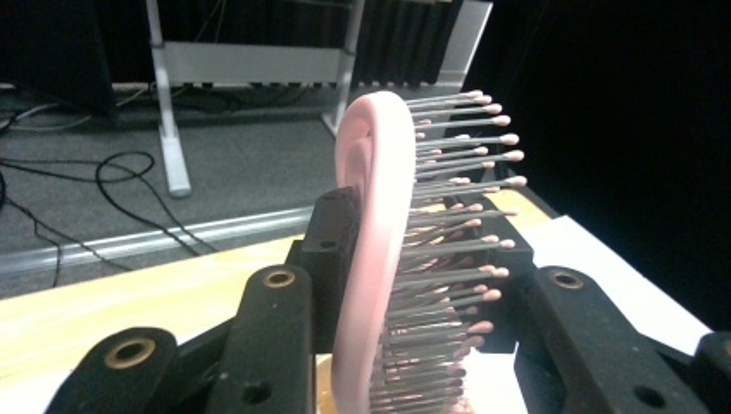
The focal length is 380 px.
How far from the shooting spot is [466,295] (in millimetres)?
82

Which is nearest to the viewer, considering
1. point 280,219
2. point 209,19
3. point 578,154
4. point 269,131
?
point 578,154

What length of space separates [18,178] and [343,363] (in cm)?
164.6

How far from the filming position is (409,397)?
88mm

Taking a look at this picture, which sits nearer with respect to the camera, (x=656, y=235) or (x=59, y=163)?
(x=656, y=235)

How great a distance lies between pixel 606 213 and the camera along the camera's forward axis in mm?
1067

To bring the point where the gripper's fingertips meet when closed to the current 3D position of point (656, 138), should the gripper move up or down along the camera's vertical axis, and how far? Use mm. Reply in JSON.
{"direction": "up", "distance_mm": 176}

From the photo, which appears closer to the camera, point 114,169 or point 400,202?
point 400,202

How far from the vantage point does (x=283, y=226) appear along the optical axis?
1287mm

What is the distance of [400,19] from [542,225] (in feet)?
6.377

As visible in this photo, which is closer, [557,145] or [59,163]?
[557,145]

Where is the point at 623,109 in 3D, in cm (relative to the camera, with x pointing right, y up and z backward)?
(68.3, 25.9, -98.3)

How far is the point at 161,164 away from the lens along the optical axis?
55.80 inches

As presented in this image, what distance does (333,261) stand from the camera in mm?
78

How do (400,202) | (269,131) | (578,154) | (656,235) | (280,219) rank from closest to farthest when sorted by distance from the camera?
(400,202)
(656,235)
(578,154)
(280,219)
(269,131)

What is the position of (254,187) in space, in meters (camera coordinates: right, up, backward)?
(-0.421, 0.077, -1.418)

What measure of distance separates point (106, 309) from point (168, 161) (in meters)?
1.198

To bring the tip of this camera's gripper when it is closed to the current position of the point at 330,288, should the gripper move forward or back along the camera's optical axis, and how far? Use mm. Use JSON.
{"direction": "back", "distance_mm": 35}

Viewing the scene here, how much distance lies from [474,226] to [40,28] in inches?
66.88

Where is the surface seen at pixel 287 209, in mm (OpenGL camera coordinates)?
(-284, -8, -1359)

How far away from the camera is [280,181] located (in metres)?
1.472

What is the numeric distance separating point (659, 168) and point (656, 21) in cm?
35.1

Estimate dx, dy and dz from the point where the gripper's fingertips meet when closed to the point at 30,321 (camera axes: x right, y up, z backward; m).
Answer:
(-0.283, -0.086, -0.190)

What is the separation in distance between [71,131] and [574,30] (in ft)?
6.004

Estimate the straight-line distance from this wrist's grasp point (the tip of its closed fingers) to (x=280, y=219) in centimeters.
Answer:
123.5

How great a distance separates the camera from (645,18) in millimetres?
911

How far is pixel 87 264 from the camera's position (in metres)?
1.039
